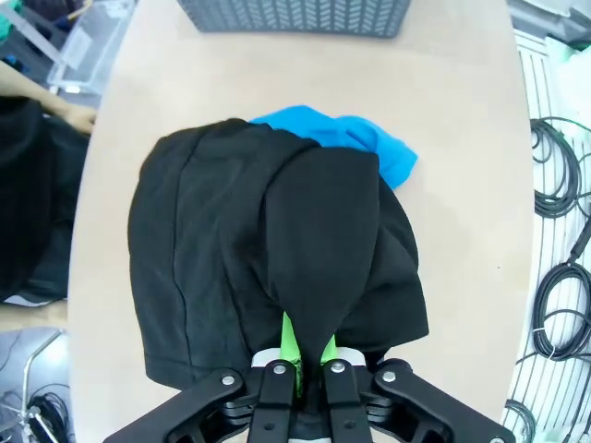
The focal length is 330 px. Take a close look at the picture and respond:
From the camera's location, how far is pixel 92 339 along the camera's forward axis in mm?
370

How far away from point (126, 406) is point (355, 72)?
522 millimetres

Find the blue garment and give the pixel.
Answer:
[356,142]

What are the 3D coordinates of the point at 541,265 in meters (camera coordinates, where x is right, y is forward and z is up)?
(0.428, 0.467, -0.074)

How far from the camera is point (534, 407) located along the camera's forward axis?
436 millimetres

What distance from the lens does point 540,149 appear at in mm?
480

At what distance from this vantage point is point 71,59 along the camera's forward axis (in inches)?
54.00

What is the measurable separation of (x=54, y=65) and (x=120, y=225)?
1.684 m

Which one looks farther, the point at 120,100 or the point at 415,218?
the point at 120,100

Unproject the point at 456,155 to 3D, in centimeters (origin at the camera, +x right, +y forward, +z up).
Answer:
(19.0, 35.8, 7.9)

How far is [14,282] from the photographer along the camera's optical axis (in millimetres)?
402

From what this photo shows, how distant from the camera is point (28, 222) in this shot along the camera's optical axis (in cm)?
41.4

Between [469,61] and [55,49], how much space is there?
1.942 metres

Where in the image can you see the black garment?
[277, 240]

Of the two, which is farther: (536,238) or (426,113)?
(536,238)

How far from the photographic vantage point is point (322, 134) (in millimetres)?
315

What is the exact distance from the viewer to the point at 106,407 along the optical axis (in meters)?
0.360

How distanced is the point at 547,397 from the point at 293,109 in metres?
0.659

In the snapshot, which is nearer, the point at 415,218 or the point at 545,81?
the point at 415,218
